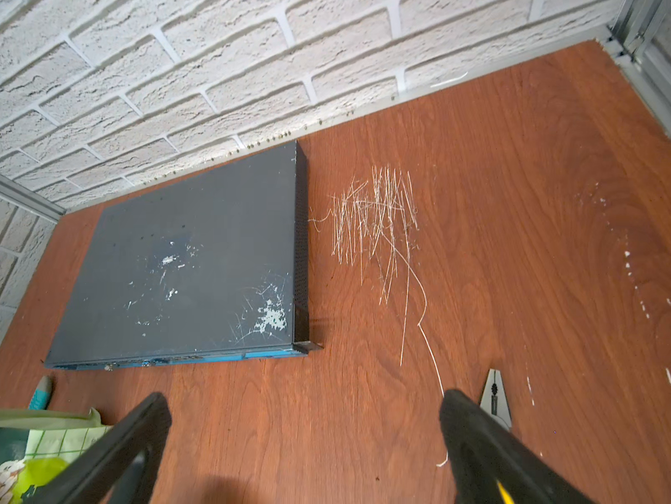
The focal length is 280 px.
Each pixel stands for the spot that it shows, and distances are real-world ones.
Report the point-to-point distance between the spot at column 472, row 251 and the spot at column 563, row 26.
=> 31.3 centimetres
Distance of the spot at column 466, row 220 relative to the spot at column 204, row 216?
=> 37.2 centimetres
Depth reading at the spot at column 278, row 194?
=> 39.6 centimetres
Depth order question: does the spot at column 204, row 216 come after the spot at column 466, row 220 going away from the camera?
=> yes
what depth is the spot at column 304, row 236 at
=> 38.7 centimetres
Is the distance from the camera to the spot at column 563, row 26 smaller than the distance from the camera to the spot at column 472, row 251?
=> no
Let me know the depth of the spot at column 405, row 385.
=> 29.4 centimetres
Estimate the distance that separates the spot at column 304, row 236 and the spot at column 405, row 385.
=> 20.7 centimetres
